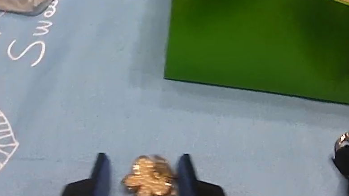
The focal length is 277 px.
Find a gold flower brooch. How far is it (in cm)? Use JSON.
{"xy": [148, 188], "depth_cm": 11.4}
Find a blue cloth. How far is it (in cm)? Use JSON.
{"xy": [62, 85], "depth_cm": 15.9}
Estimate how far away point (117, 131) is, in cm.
14.1
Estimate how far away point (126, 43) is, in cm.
18.2
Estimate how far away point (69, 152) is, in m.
0.133
